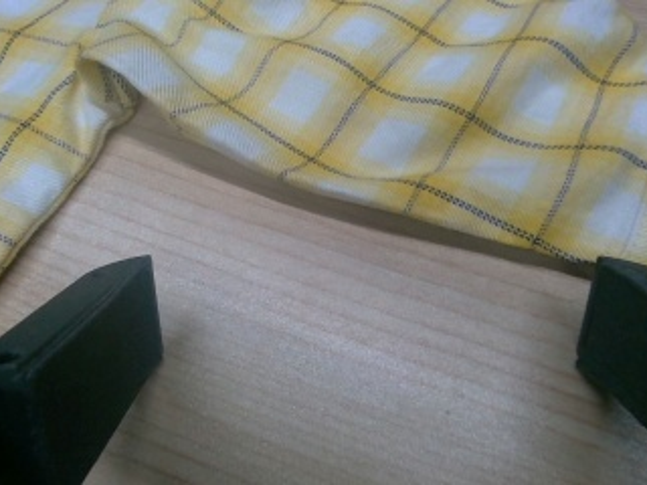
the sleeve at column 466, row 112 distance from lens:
11.3 cm
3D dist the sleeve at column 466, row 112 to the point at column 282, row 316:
7.0 cm
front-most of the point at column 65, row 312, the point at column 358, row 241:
the point at column 65, row 312
